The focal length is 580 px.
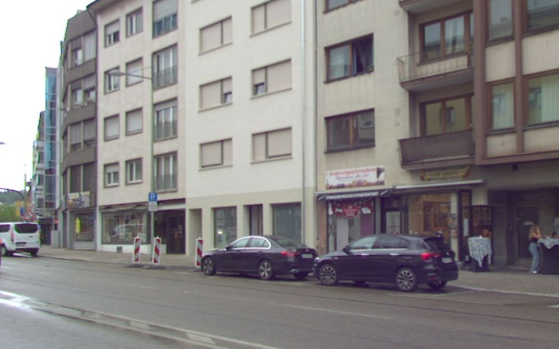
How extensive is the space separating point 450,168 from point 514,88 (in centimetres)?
340

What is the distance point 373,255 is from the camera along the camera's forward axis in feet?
50.7

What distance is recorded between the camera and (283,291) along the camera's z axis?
49.7 feet

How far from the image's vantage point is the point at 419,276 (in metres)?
14.3

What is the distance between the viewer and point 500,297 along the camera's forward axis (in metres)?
14.3

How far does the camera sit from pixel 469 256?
64.8 feet

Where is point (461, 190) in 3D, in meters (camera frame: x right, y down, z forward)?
(6.25, 0.53, 19.48)

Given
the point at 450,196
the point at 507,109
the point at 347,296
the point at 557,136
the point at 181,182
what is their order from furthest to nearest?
the point at 181,182 > the point at 450,196 > the point at 507,109 > the point at 557,136 > the point at 347,296

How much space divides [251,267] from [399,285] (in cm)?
574

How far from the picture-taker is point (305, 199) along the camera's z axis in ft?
80.7

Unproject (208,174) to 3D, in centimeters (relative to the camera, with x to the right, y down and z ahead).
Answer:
(-353, 1, 2955)

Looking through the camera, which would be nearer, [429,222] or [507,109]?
[507,109]

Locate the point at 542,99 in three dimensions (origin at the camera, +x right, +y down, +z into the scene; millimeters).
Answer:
(8286, -2305, 17832)

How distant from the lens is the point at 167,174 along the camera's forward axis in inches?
1303

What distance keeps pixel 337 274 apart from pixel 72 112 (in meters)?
31.2

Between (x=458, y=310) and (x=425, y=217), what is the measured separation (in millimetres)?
11721

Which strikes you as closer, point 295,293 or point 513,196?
point 295,293

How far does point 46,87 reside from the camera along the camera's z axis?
182 feet

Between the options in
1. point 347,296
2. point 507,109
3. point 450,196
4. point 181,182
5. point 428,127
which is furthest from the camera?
point 181,182

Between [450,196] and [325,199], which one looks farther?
[325,199]

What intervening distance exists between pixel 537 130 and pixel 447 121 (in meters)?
8.36

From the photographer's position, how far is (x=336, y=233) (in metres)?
24.0

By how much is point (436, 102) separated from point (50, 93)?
44.0 metres
